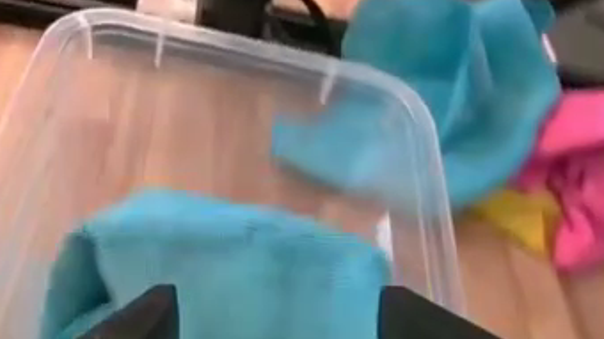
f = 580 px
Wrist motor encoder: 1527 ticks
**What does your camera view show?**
A clear plastic bin with a blue cloth in it sits on a wooden surface, with more blue, pink and yellow cloths lying outside it and the dark tips of your gripper at the bottom edge.

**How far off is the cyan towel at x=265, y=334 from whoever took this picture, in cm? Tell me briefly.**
The cyan towel at x=265, y=334 sits about 22.4 cm away.

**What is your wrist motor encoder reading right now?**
My wrist motor encoder reads 1527 ticks.

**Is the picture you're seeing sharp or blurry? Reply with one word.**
Blurry

